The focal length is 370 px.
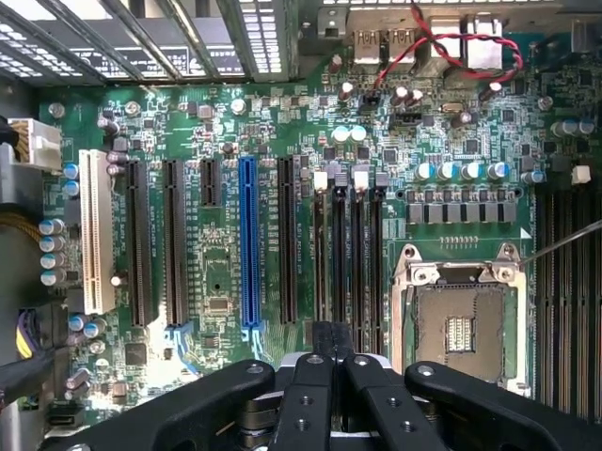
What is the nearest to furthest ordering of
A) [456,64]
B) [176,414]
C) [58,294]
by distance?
[176,414], [456,64], [58,294]

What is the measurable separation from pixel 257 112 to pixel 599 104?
0.632ft

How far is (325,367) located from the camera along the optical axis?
0.351ft

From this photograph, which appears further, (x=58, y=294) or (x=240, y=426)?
(x=58, y=294)

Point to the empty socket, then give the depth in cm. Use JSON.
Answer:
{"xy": [462, 324], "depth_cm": 20.7}

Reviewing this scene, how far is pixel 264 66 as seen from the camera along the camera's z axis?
182 millimetres

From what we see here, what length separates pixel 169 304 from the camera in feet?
0.657

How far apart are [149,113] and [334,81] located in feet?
0.341

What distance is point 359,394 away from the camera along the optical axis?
95mm

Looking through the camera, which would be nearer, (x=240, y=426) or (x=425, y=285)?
(x=240, y=426)

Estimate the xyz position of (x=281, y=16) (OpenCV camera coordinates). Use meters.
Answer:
(-0.007, -0.080, 0.138)

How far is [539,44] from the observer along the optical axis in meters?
0.198

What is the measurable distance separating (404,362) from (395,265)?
5.5 cm

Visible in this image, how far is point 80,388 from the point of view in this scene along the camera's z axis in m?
0.203

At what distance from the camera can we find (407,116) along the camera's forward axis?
7.74 inches

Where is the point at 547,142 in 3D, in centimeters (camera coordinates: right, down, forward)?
(13.9, -4.9, 20.6)

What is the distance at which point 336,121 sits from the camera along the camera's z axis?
20.5cm

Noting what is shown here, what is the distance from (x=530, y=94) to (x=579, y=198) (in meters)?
0.064
